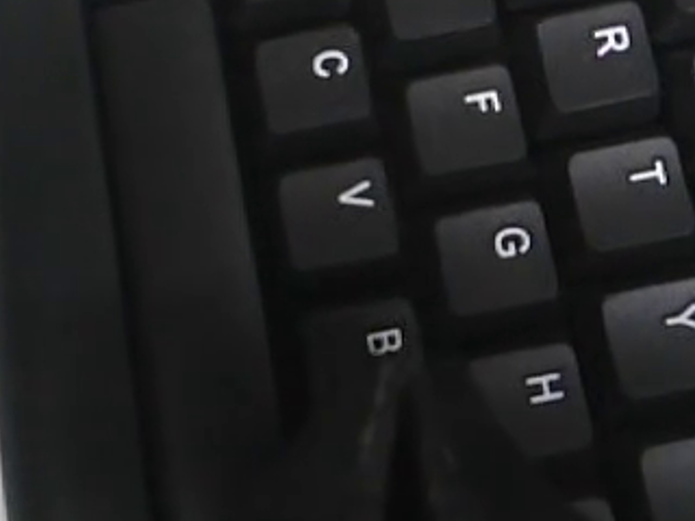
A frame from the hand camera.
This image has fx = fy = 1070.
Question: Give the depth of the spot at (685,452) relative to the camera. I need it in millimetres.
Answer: 133 millimetres

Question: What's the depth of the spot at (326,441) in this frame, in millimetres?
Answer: 94 millimetres

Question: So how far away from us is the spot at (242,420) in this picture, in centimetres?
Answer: 13.9 centimetres

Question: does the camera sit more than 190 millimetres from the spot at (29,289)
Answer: no

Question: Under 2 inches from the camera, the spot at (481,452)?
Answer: no

